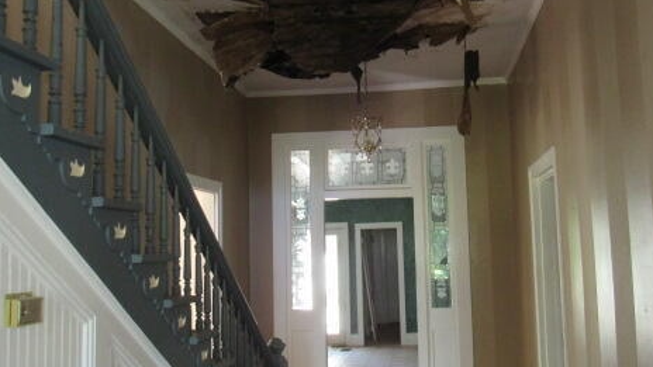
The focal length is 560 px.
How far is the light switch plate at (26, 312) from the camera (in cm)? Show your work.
Edges: (3, 309), (43, 309)
Actual size ≈ 11.2 cm
Apparent size = 43 - 3 = 40 px
Depth = focal length × actual size / apparent size = 560 × 11.2 / 40 = 156.8 cm
